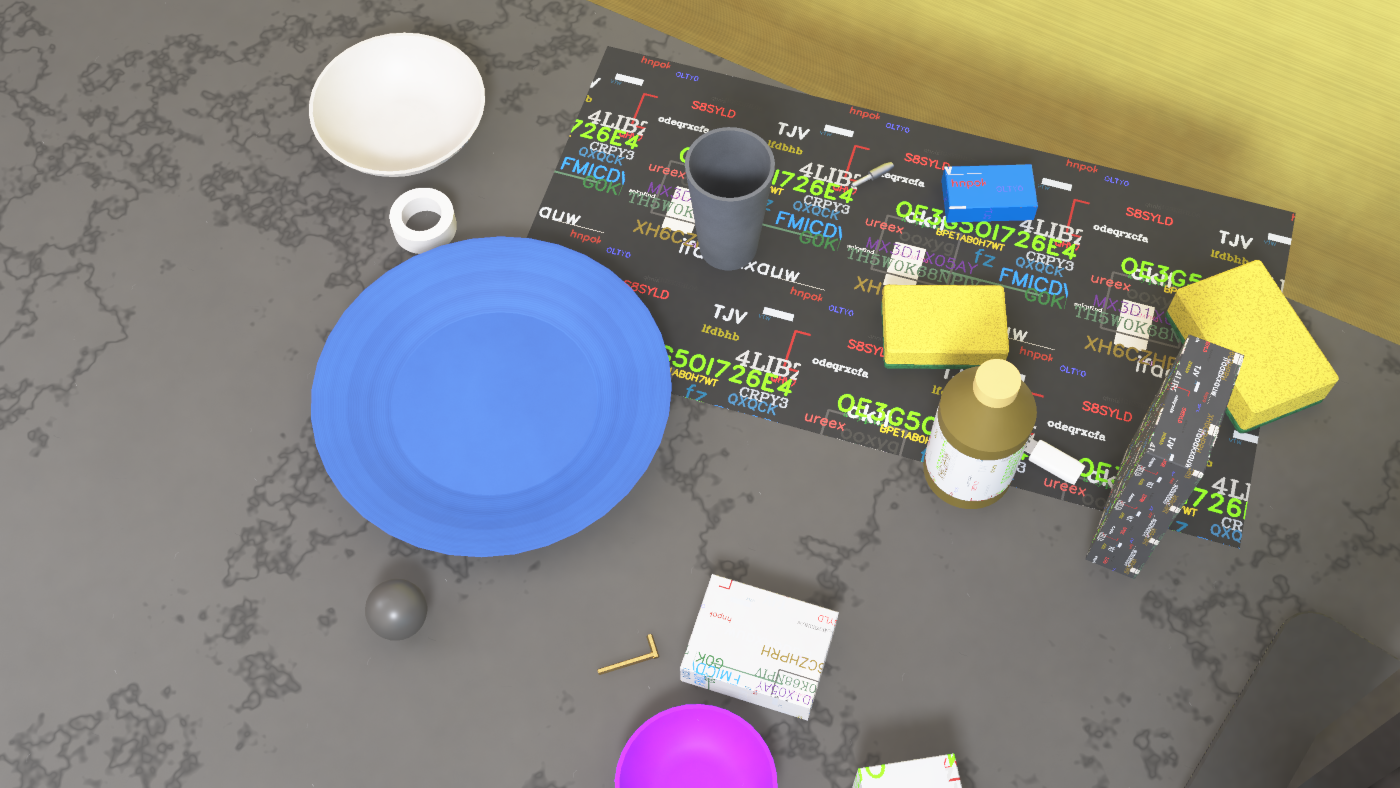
Prompt: What distance separates the plate at (491, 396) from the camera?
Options: 0.7 metres | 1.2 metres | 2.2 metres | 4.1 metres
Response: 1.2 metres

Prompt: how far away is the box at (1165, 456) from the camera in this shot
Options: 2.0 metres | 1.0 metres
Response: 1.0 metres

Prompt: What depth would a depth sensor at the camera report for the hex key at (634, 660)?
Options: 0.5 metres | 1.1 metres | 2.3 metres
Response: 1.1 metres

Prompt: Checking: how far is the sponge at (943, 326) from my camera right now?
Options: 0.6 metres | 1.2 metres
Response: 1.2 metres

Prompt: Verify: the spot at (344, 31) has smaller depth from the camera than the spot at (610, 0).
Options: No | Yes
Response: Yes

Prompt: Please determine whether the spot at (57, 472) is closer to the camera than the spot at (1323, 780).
Options: No | Yes
Response: No

Prompt: Give the depth of the spot at (889, 288) relative to the camera.
Options: 3.8 metres | 1.2 metres | 6.8 metres | 2.2 metres
Response: 1.2 metres

Prompt: what depth is the spot at (439, 85) at
Options: 1.3 metres | 0.6 metres | 0.9 metres | 0.4 metres
Response: 1.3 metres

